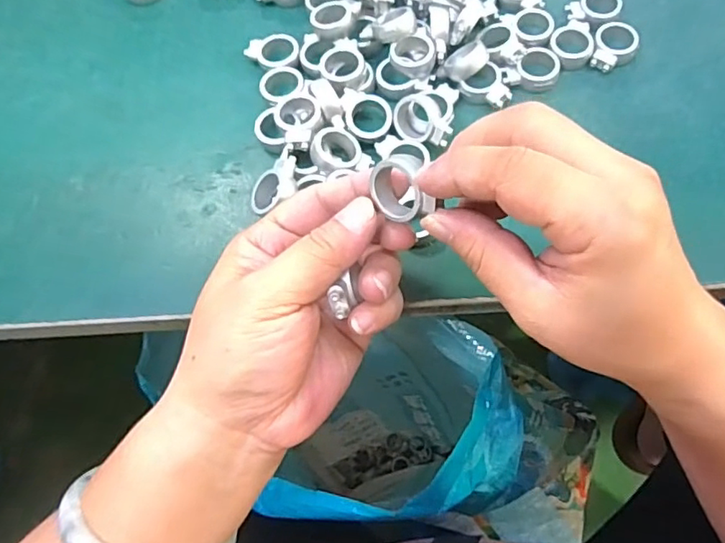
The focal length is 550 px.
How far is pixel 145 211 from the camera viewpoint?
321 mm

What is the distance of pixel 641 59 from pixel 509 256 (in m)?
0.200

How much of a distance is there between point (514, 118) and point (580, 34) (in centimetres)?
17.5

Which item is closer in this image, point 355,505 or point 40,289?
point 40,289

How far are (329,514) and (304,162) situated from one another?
22.4 cm

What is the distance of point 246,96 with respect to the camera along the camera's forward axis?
34.3 cm

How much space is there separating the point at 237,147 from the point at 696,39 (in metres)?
0.281

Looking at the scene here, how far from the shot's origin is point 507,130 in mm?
181

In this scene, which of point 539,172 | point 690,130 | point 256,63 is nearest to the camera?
point 539,172

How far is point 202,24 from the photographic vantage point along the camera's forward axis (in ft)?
1.218

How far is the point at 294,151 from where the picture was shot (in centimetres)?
30.2

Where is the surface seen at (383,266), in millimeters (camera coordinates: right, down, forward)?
(10, -3, 230)

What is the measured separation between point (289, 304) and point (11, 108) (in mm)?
265

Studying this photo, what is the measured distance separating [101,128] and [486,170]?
0.261 meters

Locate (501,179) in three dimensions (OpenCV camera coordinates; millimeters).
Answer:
(45, -29, 169)

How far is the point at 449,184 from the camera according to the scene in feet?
0.606

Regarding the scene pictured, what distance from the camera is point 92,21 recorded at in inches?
15.13

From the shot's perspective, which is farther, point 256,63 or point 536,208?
point 256,63

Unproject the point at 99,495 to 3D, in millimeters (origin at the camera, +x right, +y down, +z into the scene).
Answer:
(-96, 84, 234)

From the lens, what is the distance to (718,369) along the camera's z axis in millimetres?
181

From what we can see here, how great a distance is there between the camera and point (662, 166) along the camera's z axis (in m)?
0.277

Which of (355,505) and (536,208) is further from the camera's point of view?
(355,505)

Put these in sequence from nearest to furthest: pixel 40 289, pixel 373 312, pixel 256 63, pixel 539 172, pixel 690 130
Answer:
pixel 539 172 < pixel 373 312 < pixel 690 130 < pixel 40 289 < pixel 256 63
